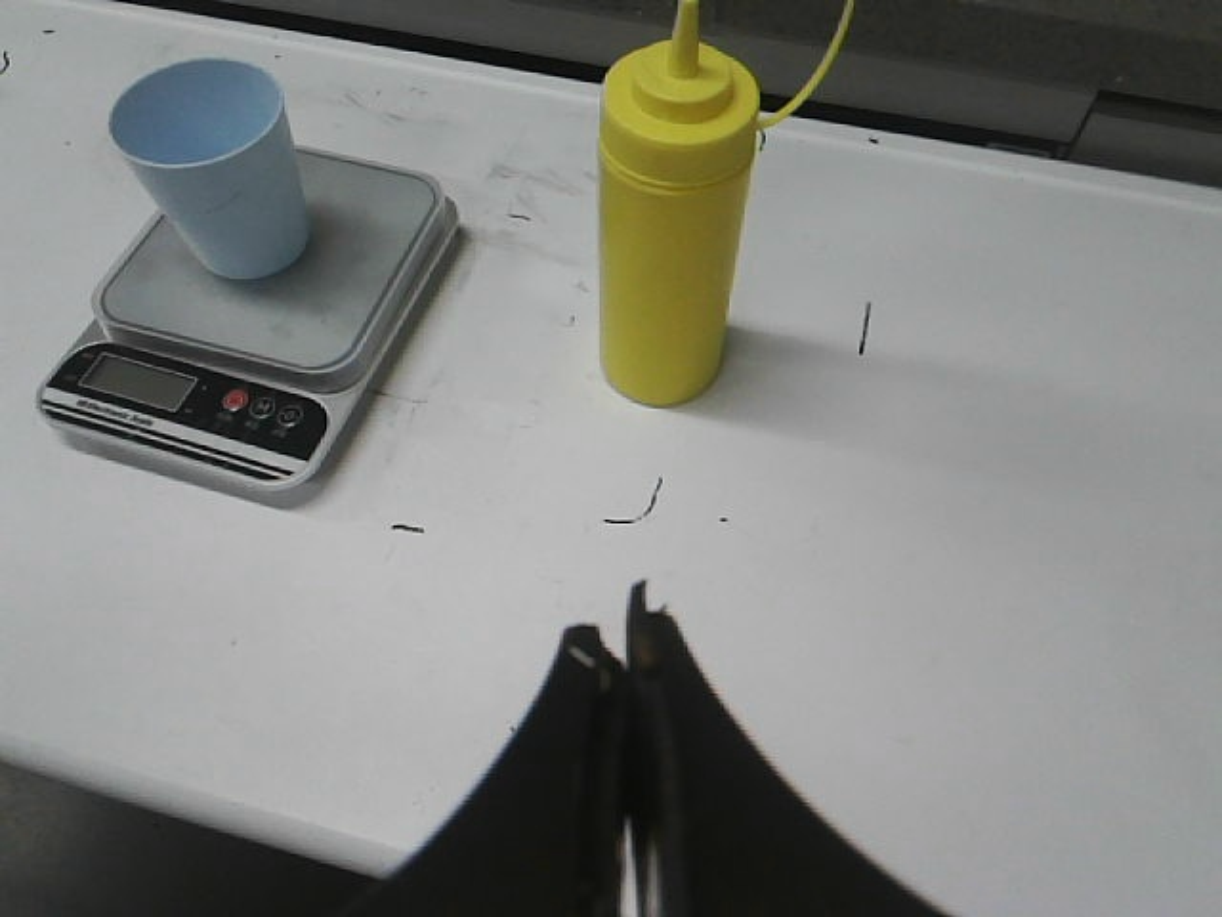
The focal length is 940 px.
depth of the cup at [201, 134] 45.3 cm
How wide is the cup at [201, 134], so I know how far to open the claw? 6.9 cm
